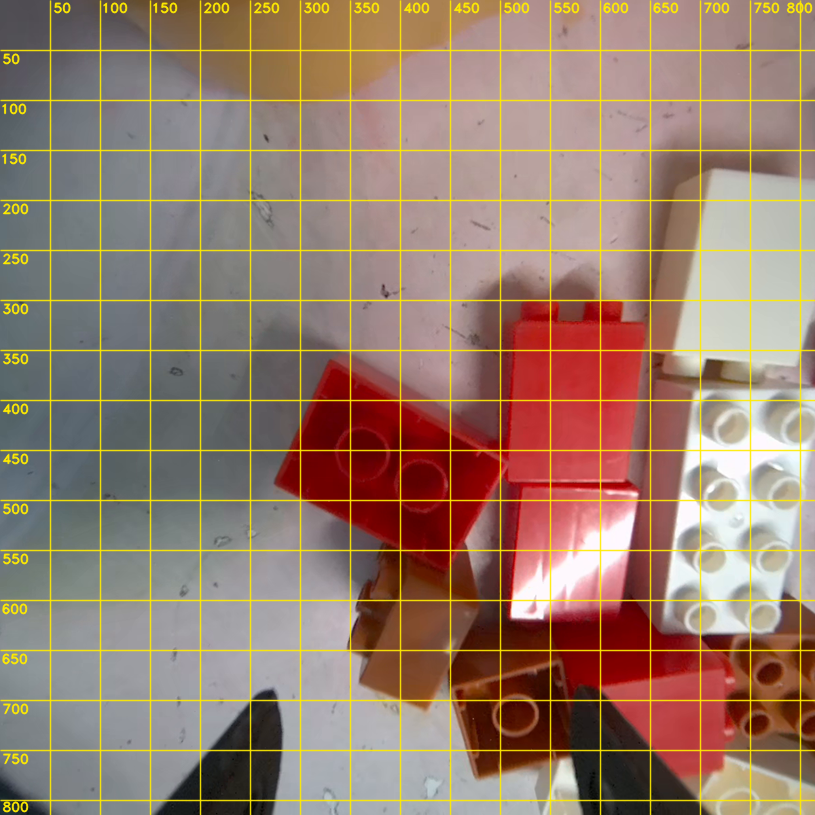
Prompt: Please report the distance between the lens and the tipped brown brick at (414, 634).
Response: 4.5 in

